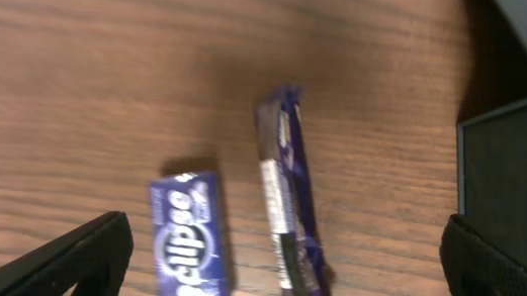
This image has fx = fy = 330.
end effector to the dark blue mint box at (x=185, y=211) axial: 7.3 centimeters
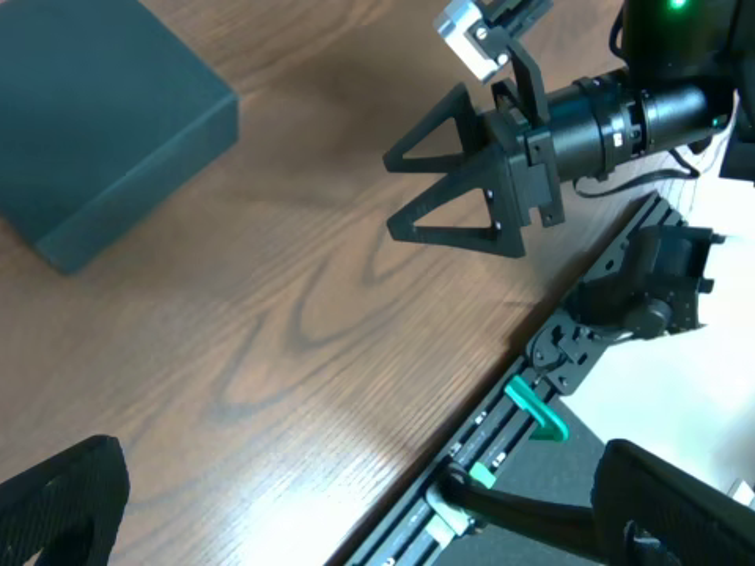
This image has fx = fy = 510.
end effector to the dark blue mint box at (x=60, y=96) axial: 35.4 centimeters
